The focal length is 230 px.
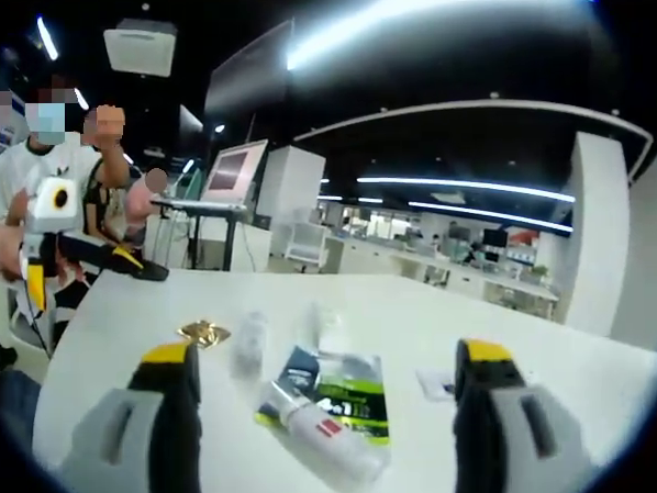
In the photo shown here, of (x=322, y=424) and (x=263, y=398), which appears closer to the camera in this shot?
(x=322, y=424)

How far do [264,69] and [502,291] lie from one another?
387.0 centimetres

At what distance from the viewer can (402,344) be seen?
1.186 ft

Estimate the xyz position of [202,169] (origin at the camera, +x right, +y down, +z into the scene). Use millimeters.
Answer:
(-871, -534, 1367)

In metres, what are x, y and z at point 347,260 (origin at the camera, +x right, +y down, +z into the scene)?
(0.264, 0.196, 3.169)

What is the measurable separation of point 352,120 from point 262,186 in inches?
112.43

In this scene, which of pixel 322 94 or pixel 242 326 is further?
pixel 322 94

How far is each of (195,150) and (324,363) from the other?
5.639 feet

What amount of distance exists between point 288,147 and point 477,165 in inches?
157.29

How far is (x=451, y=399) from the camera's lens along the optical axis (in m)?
0.208

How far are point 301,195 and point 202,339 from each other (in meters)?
5.035

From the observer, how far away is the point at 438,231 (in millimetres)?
5213

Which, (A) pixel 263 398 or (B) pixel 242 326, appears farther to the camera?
(B) pixel 242 326

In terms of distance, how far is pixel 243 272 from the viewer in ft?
2.035

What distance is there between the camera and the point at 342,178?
225.82 inches

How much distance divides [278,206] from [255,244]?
114.07 inches

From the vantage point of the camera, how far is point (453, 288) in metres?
2.029

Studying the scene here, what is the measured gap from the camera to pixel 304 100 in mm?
3159

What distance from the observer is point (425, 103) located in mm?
2431

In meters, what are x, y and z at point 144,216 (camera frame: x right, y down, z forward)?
(-1.572, -0.251, 1.499)

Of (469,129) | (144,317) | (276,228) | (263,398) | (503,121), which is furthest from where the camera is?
(276,228)

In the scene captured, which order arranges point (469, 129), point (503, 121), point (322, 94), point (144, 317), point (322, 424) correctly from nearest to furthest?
point (322, 424), point (144, 317), point (503, 121), point (469, 129), point (322, 94)

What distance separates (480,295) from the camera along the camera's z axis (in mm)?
1842
